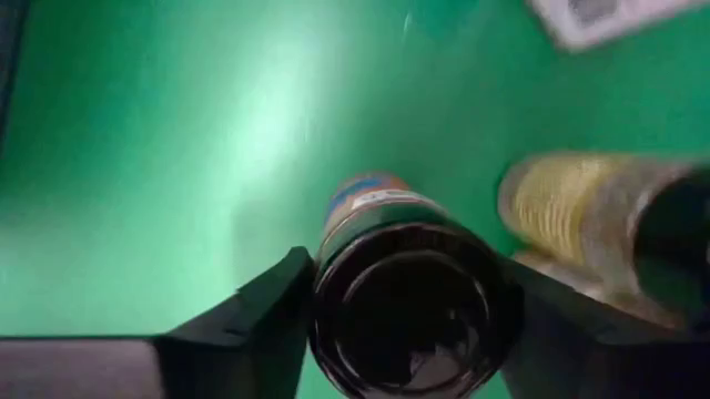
distance from camera to the spot at pixel 291,284, in metres? Roughly is fine. Answer in a sentence.
From where the picture was taken, the spot at pixel 291,284 is about 0.08 meters away.

Of the spot at pixel 71,277 and the spot at pixel 680,254, which has the smaller depth? Answer in a sentence.
For the spot at pixel 71,277 versus the spot at pixel 680,254, closer to the camera is the spot at pixel 680,254.

Do you think the spot at pixel 100,96 or the spot at pixel 458,228 is closer to the camera? Answer in a sentence.
Out of the spot at pixel 100,96 and the spot at pixel 458,228, closest to the camera is the spot at pixel 458,228.

What's nearer the camera in this picture, the spot at pixel 550,198 or the dark round jar at 405,293? Answer in a sentence.
Of the spot at pixel 550,198 and the dark round jar at 405,293, the lower depth value goes to the dark round jar at 405,293.

